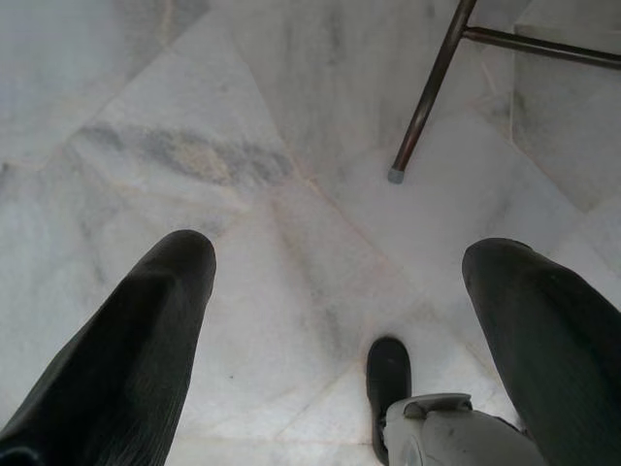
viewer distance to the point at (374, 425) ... 23.4 in
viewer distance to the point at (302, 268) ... 25.6 in
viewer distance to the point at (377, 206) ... 25.7 in
